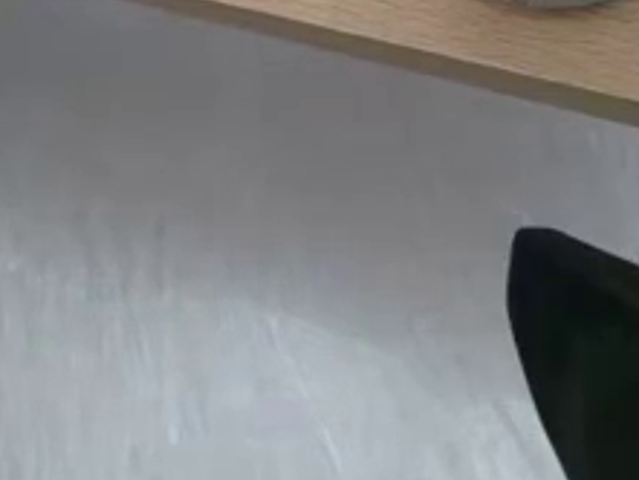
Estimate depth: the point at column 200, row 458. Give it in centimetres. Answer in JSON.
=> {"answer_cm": 34.8}
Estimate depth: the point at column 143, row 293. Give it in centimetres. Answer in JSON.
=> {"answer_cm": 37.3}
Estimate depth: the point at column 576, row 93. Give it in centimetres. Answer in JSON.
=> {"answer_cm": 22.6}
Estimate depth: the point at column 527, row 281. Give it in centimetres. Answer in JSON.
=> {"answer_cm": 11.1}
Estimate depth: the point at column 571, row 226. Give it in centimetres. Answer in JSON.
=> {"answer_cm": 37.2}
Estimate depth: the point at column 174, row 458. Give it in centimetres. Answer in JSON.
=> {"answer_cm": 34.9}
